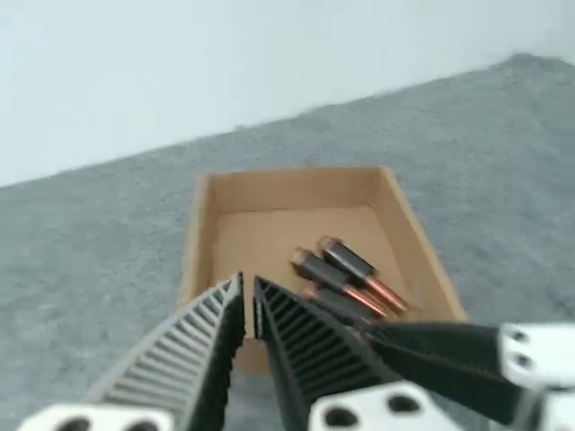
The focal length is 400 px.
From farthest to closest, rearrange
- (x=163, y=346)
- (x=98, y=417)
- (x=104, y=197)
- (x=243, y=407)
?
1. (x=104, y=197)
2. (x=243, y=407)
3. (x=163, y=346)
4. (x=98, y=417)

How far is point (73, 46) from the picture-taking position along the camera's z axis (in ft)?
1.177

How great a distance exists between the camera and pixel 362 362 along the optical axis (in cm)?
8.5

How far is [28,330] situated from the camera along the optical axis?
0.244m

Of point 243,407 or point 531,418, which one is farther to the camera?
point 243,407

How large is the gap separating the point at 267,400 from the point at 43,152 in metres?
0.334

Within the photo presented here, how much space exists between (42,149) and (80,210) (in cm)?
11.6

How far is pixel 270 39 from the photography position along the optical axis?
0.430 metres

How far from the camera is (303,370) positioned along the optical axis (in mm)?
86

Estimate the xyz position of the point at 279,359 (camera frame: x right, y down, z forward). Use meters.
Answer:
(-0.002, 0.032, 0.092)

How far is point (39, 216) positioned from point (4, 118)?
0.405ft

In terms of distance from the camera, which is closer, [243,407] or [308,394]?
[308,394]

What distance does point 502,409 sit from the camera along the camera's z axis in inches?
4.69

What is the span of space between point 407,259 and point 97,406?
0.254 meters

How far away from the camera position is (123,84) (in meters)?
0.394

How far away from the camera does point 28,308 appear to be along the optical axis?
255 mm

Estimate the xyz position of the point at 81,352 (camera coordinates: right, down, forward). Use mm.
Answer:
(-118, 76, 231)

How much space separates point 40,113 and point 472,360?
40.9cm

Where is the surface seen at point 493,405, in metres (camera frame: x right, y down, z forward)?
(0.061, 0.056, 0.121)

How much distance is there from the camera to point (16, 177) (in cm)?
37.3

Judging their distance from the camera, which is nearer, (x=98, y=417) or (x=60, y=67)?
(x=98, y=417)

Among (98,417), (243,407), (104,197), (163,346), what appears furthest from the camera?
(104,197)

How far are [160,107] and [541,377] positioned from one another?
0.400m
